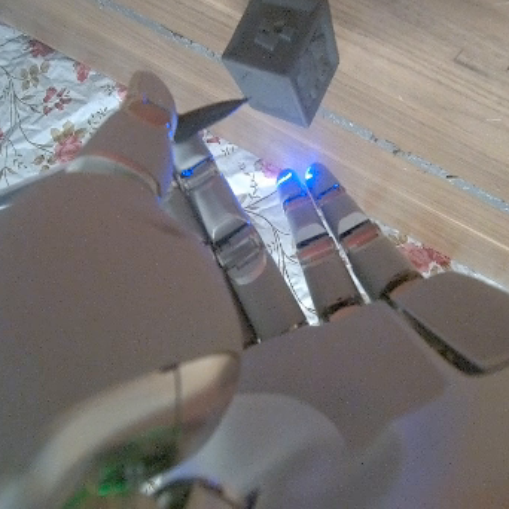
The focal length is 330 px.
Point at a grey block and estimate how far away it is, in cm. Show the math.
Location: (280, 55)
Opposite edges: (236, 26), (332, 74)
Span in pixels = √((332 − 236)² + (74 − 26)²) = 107 px
Physical span ≈ 7.3 cm
Depth = focal length × physical span ÷ span in pixels = 330 × 7.3 ÷ 107 = 22.5 cm
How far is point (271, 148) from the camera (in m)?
0.511
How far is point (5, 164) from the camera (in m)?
0.607
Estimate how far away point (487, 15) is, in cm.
16.6
